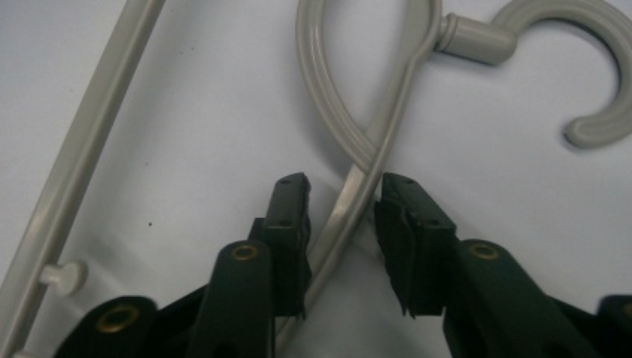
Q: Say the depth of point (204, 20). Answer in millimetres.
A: 134 mm, roughly.
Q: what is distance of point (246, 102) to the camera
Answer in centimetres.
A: Point (246, 102) sits about 12.4 cm away.
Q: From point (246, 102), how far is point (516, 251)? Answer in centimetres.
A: It comes to 10.9 cm.
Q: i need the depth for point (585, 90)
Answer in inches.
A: Roughly 4.9 in.
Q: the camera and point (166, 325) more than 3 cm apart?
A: yes
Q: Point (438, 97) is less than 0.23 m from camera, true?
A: yes
